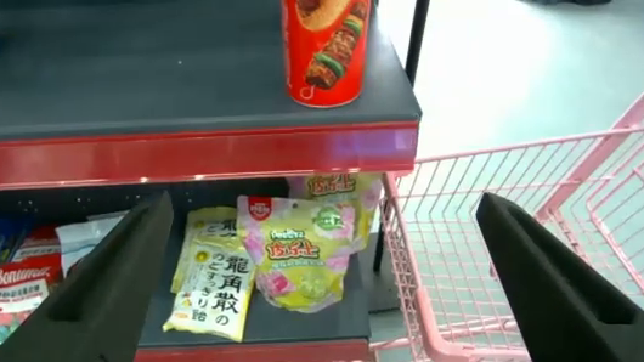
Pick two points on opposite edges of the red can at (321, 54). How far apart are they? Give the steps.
Physical size ≈ 6.0 cm
Opposite edges: (286, 54), (365, 54)
Size in pixels = 365 - 286 = 79 px
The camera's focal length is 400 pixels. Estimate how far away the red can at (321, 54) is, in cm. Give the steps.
Distance = focal length · physical size / size in pixels = 400 · 6.0 / 79 = 30.4 cm
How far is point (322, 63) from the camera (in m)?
0.299
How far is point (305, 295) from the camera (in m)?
0.637
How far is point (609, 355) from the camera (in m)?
0.073
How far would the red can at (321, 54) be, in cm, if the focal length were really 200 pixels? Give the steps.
Distance = focal length · physical size / size in pixels = 200 · 6.0 / 79 = 15.2 cm
